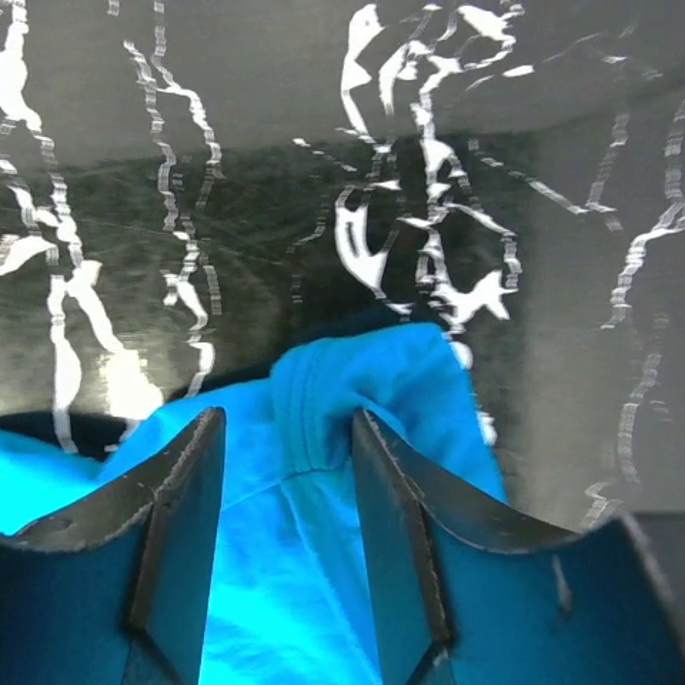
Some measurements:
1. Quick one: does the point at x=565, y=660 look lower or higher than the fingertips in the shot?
Lower.
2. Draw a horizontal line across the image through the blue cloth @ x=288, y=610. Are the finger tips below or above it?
Above.
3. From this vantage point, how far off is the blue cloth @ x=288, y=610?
16.8 cm.
